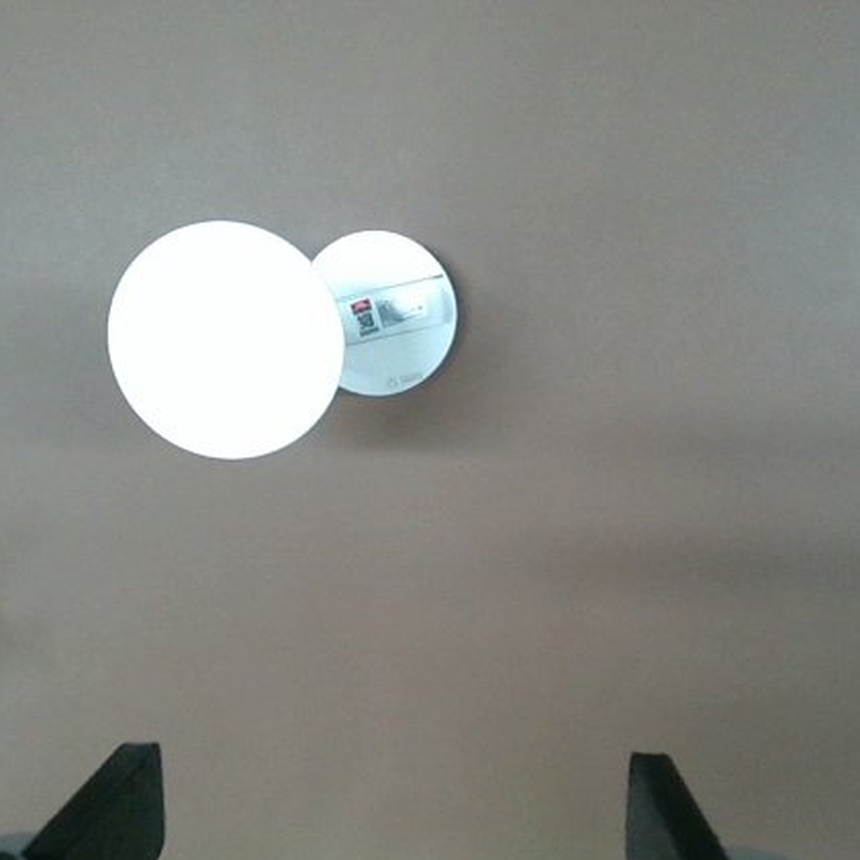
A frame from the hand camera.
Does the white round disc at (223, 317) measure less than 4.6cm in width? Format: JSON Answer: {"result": false}
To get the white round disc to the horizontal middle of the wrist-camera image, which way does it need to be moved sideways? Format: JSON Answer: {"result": "right"}
